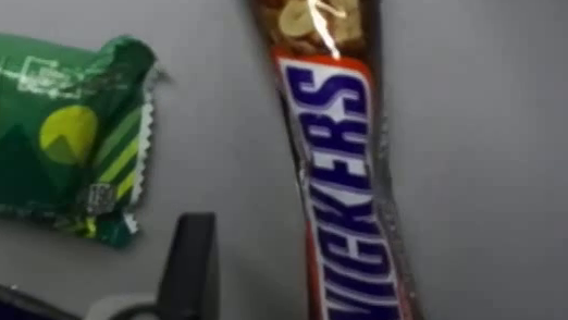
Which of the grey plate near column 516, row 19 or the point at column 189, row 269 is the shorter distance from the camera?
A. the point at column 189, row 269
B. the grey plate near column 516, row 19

A

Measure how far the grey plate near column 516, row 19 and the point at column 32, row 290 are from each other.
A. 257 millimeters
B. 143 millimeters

B

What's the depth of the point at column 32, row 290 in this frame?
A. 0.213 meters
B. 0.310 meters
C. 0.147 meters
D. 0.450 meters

A

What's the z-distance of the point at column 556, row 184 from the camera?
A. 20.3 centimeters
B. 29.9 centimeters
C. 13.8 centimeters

A

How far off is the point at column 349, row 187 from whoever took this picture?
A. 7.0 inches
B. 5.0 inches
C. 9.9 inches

A

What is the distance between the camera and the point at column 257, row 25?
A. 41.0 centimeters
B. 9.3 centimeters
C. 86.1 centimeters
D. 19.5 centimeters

D

